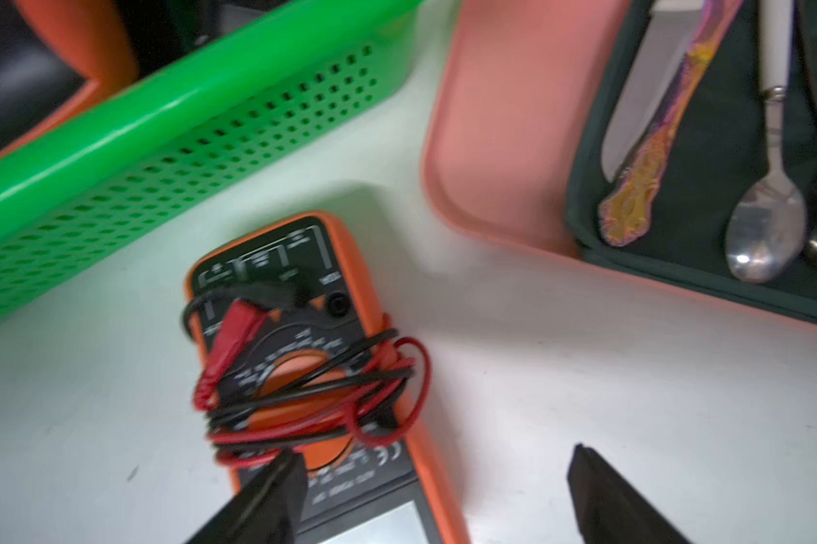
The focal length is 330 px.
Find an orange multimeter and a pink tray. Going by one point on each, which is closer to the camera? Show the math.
Orange multimeter: pixel (280, 291), depth: about 13.0 cm
Pink tray: pixel (531, 42), depth: about 18.8 cm
Compare the depths: 13.0 < 18.8
Closer: orange multimeter
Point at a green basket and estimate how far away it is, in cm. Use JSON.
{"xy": [280, 61], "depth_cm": 9.1}
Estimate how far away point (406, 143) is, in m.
0.188
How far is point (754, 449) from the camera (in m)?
0.170
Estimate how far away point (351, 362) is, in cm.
13.5
